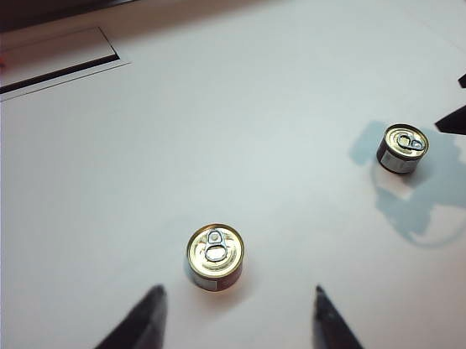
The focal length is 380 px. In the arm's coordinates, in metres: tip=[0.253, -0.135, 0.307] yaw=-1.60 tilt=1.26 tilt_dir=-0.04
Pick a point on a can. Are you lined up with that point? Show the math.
Can: pixel (216, 257)
Going straight down, the gripper lands: below the picture
Offset right in the picture ~ -0.036 m
Offset up in the picture ~ 0.129 m
Picture right, in the arm's axes = (cos(yaw), sin(yaw)) = (cos(-1.60), sin(-1.60)) = (-0.029, -1.000)
Picture up, in the arm's axes = (-sin(yaw), cos(yaw)) = (1.000, -0.029)
Move = offset right * picture right + offset up * picture up = -0.036 * (-0.029, -1.000) + 0.129 * (1.000, -0.029) = (0.130, 0.032) m
Target = tip + move = (0.253, -0.135) + (0.130, 0.032) = (0.383, -0.103) m
Length of the move = sqrt(0.130**2 + 0.032**2) = 0.134 m
Lined up (within 0.02 m)? 0.134 >= 0.02, so no
